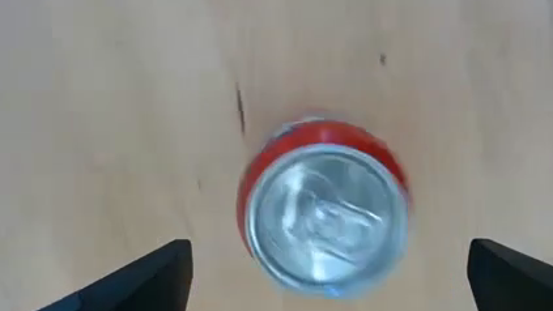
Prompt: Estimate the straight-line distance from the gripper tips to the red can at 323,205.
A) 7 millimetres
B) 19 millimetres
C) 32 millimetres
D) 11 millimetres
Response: C)

